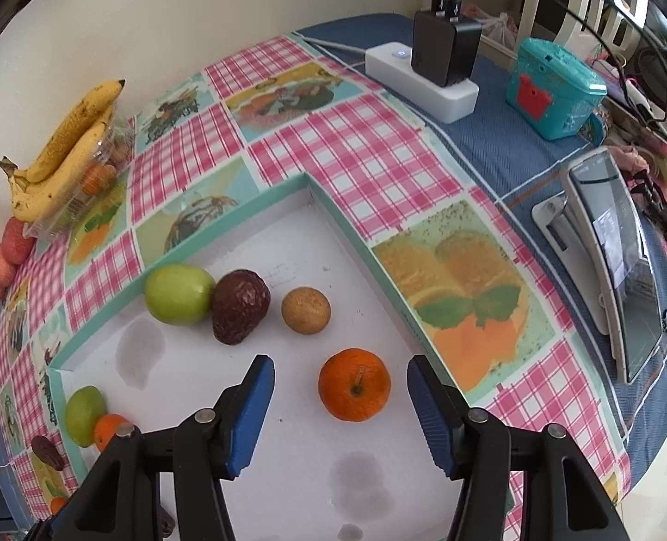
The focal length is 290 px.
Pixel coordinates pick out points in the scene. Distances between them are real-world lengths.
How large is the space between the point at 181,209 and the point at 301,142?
110 mm

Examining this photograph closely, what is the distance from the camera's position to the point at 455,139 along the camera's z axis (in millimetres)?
196

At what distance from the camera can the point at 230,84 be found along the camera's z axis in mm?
277

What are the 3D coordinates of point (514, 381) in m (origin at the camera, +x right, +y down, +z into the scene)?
(0.109, 0.065, 0.136)

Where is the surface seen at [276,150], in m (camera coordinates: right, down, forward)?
(-0.045, -0.095, 0.208)

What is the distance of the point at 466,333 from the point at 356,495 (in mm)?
115

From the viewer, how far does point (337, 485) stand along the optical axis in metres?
0.127

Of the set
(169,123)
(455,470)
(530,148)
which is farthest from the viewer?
(169,123)

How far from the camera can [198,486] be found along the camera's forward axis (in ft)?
0.147

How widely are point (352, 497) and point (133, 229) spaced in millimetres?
264

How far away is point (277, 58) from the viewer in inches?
11.12

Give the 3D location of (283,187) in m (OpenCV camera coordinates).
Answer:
(-0.031, -0.052, 0.169)

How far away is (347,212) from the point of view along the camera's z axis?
188mm

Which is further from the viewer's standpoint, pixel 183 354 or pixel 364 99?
pixel 364 99

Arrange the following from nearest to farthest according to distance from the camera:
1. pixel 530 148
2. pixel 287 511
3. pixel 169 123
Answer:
pixel 287 511 → pixel 530 148 → pixel 169 123

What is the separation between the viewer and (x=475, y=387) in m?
0.139

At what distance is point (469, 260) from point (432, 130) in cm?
11.1

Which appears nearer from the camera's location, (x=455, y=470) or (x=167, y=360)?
(x=455, y=470)

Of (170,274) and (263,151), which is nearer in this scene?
(170,274)

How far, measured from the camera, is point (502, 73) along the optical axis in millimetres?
241

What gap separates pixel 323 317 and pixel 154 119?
1.155 feet

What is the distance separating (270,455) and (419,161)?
22.2 centimetres

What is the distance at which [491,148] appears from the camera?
0.632 feet
